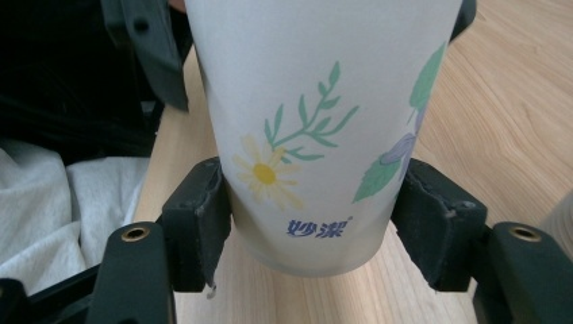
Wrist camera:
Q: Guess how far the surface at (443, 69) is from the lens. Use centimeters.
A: About 30.7 centimeters from the camera.
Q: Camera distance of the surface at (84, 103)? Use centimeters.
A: 31.2 centimeters, roughly.
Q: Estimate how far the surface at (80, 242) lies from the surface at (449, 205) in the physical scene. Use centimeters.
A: Somewhere around 27.8 centimeters.
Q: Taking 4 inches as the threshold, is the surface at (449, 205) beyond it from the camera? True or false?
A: False
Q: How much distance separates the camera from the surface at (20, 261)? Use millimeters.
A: The depth is 211 millimeters.
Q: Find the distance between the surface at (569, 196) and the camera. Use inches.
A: Roughly 5.5 inches.
